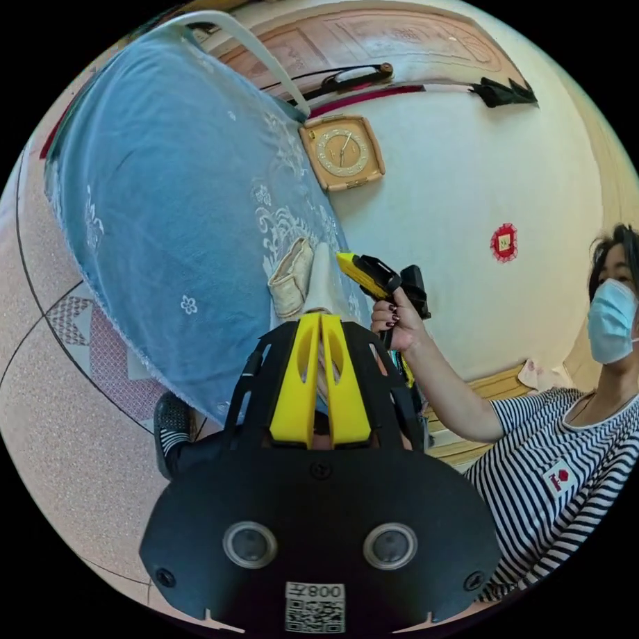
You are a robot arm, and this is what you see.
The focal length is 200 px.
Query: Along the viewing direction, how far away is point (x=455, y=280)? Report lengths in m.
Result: 1.564 metres.
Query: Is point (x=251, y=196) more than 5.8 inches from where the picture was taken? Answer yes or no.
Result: Yes.
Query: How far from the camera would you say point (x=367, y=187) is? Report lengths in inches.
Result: 50.0 inches.
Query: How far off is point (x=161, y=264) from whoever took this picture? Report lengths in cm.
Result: 20.7 centimetres.
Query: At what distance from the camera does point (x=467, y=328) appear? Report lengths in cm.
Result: 184.9 centimetres.
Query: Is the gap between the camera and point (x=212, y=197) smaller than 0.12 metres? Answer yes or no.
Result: No.
